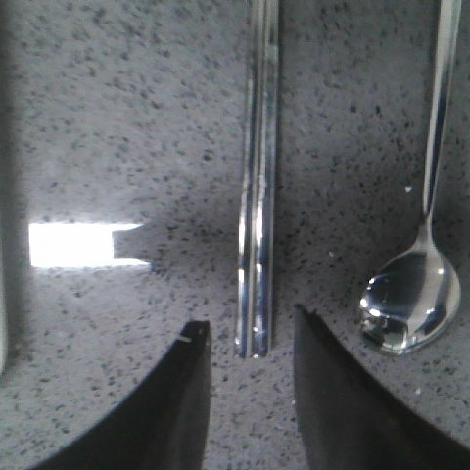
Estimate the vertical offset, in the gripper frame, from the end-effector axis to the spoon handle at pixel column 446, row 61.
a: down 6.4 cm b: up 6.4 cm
b
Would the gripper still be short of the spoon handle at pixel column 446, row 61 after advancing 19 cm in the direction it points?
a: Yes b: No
b
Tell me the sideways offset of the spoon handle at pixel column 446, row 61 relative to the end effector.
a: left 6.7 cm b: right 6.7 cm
b
